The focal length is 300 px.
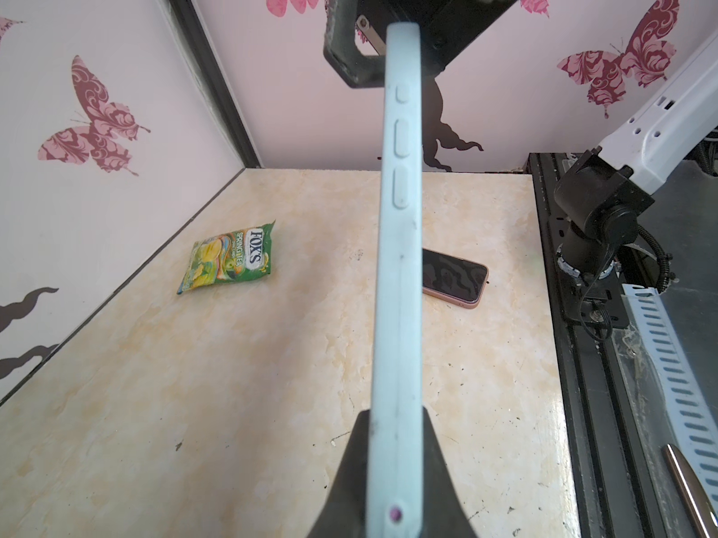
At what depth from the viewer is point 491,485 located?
278 mm

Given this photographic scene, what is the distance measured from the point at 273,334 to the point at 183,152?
1.711ft

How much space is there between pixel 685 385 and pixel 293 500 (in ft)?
1.36

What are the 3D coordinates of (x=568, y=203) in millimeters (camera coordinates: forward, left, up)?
(339, -255, 74)

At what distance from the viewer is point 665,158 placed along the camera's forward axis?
268 mm

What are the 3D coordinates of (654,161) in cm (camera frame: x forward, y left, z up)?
(27.1, -29.7, 10.1)

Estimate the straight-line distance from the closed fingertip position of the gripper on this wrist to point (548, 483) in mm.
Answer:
277

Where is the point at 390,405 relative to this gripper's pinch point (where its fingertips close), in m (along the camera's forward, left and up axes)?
(-0.036, 0.002, 0.022)

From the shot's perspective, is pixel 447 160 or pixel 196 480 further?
pixel 447 160

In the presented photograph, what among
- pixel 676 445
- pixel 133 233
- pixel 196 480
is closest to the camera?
pixel 676 445

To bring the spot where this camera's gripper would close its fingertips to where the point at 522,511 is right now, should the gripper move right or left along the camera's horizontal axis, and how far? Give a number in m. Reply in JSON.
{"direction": "right", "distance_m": 0.137}

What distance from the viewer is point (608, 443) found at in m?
0.28

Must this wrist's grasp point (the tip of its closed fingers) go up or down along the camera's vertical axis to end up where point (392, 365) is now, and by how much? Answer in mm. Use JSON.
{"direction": "up", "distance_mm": 29}

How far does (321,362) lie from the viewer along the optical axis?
40.0 centimetres

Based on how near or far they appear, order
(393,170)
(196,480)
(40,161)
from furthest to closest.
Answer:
(40,161) > (196,480) > (393,170)

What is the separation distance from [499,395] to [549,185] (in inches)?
16.14

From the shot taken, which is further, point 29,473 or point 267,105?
point 267,105

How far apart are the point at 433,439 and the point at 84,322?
0.69m

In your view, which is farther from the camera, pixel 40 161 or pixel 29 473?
pixel 40 161

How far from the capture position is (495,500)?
0.889 feet

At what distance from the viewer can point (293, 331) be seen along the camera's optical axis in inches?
17.37

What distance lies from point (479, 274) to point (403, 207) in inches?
15.44

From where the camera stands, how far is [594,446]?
27.6 cm

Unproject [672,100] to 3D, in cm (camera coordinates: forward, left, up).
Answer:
(25.6, -30.4, 15.3)

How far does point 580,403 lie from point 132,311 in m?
0.65

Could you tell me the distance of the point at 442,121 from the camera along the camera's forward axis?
64.1cm

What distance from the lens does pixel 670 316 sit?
0.33m
